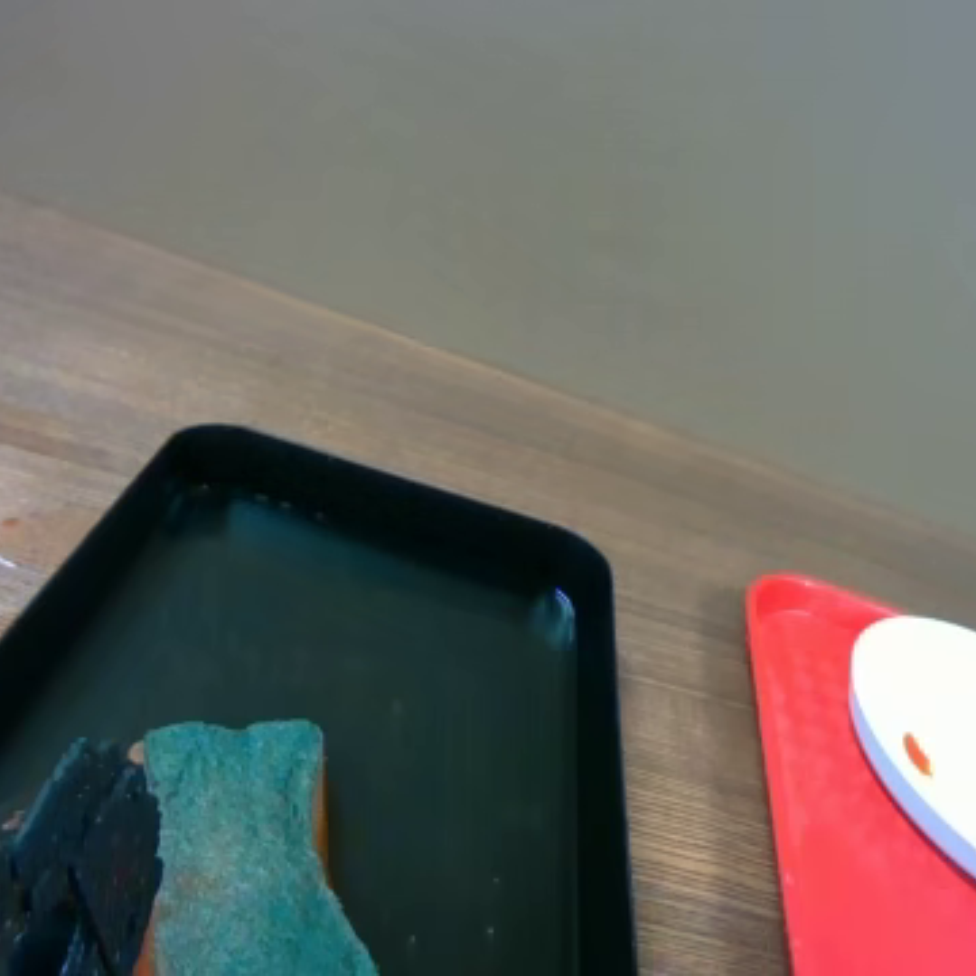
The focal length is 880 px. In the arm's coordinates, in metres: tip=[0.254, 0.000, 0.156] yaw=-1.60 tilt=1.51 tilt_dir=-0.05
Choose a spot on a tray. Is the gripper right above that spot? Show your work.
Tray: at (806, 790)
Spot straight below the gripper: below the picture
Gap right in the picture: about 0.155 m
Gap up in the picture: about 0.189 m
Picture right, in the arm's axes = (cos(yaw), sin(yaw)) = (cos(-1.60), sin(-1.60)) = (-0.029, -1.000)
Picture up, in the arm's axes = (-sin(yaw), cos(yaw)) = (1.000, -0.029)
Move = gap right * picture right + gap up * picture up = 0.155 * (-0.029, -1.000) + 0.189 * (1.000, -0.029) = (0.185, -0.160) m
New position = tip + move = (0.254, 0.000) + (0.185, -0.160) = (0.439, -0.160) m
Length of the move = sqrt(0.185^2 + (-0.160)^2) = 0.245 m
Lined up (within 0.02 m)? 0.245 >= 0.02, so no
